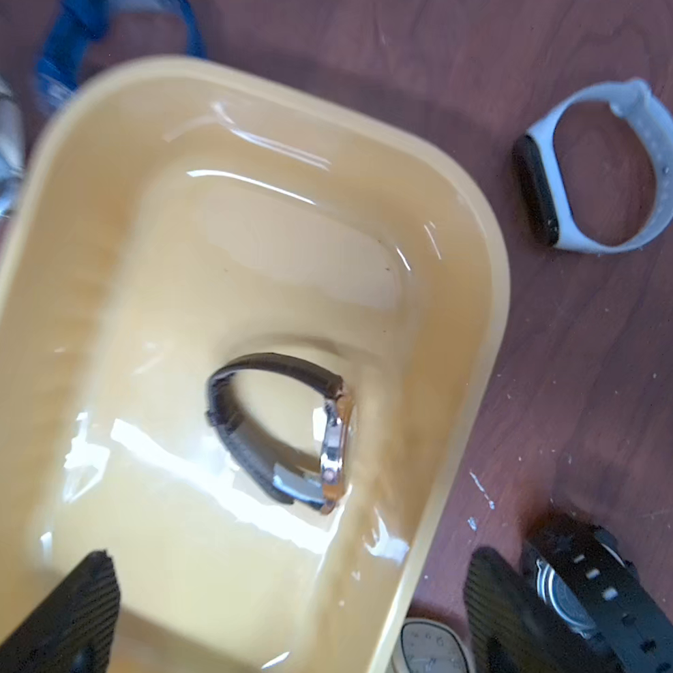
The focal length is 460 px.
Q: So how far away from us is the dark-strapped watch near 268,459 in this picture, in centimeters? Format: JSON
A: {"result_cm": 19.9}
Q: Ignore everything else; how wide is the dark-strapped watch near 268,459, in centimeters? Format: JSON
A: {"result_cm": 5.8}
